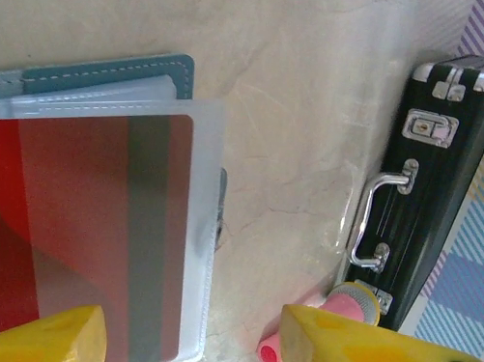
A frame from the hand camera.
Q: Measure how far the red card seen at (x=79, y=239) is from the gripper's fingertips.
[a] 0.05 m
[b] 0.02 m
[c] 0.08 m
[d] 0.04 m
A: d
